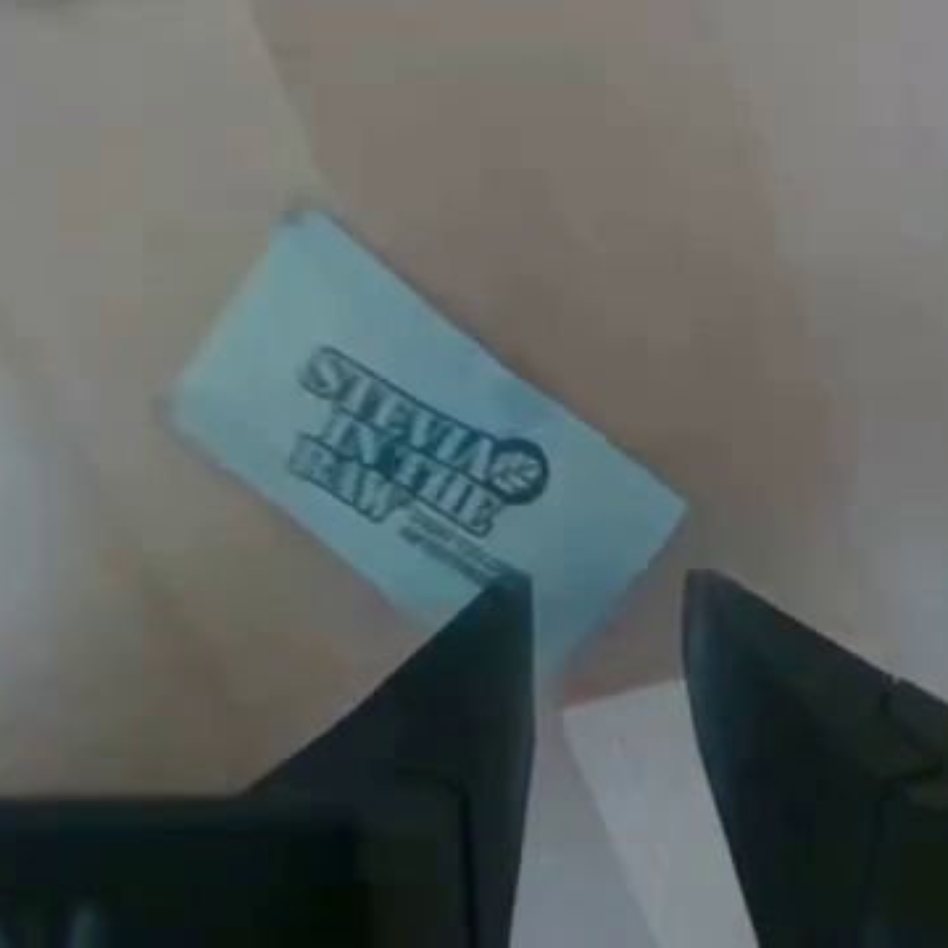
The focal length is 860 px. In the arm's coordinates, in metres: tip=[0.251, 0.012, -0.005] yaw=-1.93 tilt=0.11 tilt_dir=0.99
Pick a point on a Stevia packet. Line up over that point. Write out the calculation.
Stevia packet: at (430, 462)
Going straight down, the gripper lands at: (602, 592)
Offset right in the image ≈ -0.023 m
Offset up in the image ≈ 0.018 m
Image right, in the arm's axes = (cos(yaw), sin(yaw)) = (cos(-1.93), sin(-1.93)) = (-0.352, -0.936)
Image up, in the arm's axes = (-sin(yaw), cos(yaw)) = (0.936, -0.352)
Move = offset right × image right + offset up × image up = -0.023 × (-0.352, -0.936) + 0.018 × (0.936, -0.352) = (0.025, 0.015) m
New position = tip + move = (0.251, 0.012) + (0.025, 0.015) = (0.276, 0.027) m
Distance to move = √(0.025² + 0.015²) = 0.029 m
Lined up before moving (within 0.02 m)? 0.029 ≥ 0.02, so no
